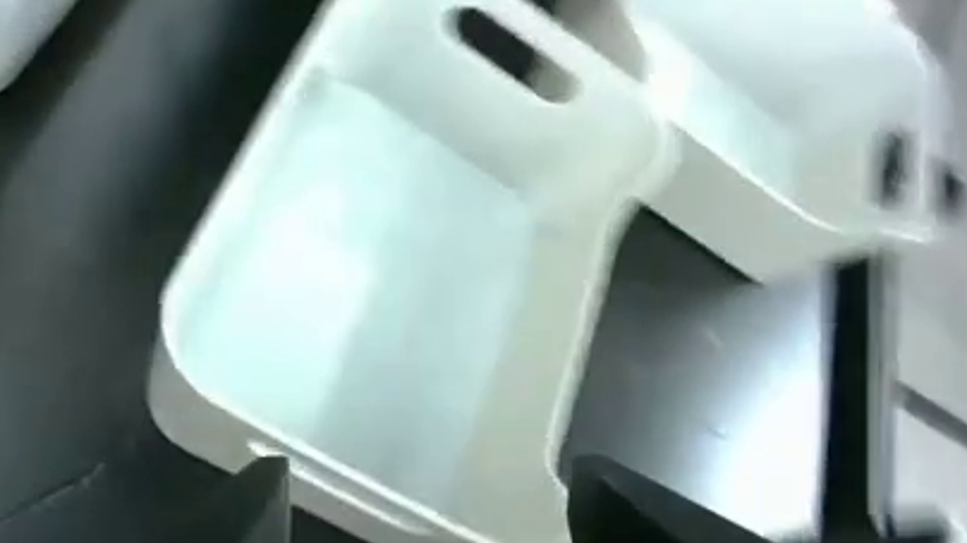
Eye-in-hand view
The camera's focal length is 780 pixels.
Still short of the white basket at (384, 297) after the jaws advance 90 mm straight ahead? True or false? Answer: true
Does the ray from the fingers go within 20 mm of the white basket at (384, 297)? True or false? Answer: false
